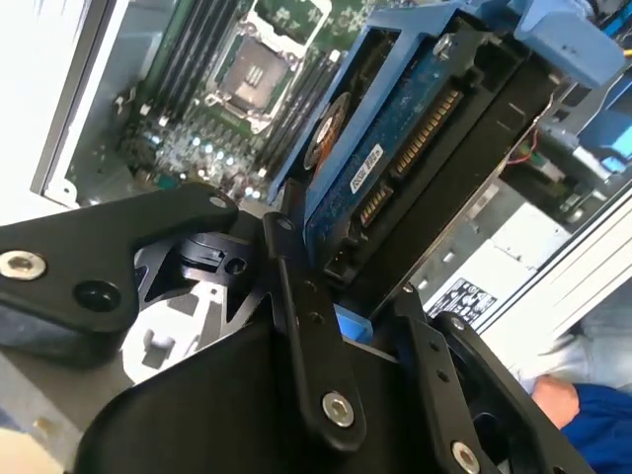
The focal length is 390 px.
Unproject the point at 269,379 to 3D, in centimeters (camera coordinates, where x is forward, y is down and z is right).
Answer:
(7.2, 2.6, -0.9)

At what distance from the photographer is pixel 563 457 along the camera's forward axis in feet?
0.267

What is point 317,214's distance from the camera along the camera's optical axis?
0.417ft

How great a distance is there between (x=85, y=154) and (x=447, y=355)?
361mm

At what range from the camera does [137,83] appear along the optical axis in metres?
0.398

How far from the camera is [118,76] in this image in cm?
34.3

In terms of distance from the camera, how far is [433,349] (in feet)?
0.306

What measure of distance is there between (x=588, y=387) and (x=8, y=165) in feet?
3.750

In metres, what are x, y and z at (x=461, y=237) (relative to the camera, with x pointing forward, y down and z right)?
(0.377, -0.003, 0.141)

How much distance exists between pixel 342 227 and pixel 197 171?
1.249 feet

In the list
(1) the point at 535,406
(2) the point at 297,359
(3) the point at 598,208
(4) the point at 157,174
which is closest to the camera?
(2) the point at 297,359

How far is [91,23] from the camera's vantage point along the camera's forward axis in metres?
0.251

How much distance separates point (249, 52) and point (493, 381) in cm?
39.0

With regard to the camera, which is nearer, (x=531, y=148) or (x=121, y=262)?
(x=121, y=262)

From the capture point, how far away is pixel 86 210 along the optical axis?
0.253ft

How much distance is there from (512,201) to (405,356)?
0.301 metres

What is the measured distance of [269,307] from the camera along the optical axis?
3.66 inches

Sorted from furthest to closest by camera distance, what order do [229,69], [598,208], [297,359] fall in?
[229,69] → [598,208] → [297,359]

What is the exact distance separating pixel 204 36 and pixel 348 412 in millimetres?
413

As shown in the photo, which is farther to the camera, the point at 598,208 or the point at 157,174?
the point at 157,174

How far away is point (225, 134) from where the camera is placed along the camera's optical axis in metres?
0.429

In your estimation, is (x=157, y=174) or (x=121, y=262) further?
(x=157, y=174)

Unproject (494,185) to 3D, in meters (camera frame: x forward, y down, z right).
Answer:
(0.376, -0.054, 0.172)
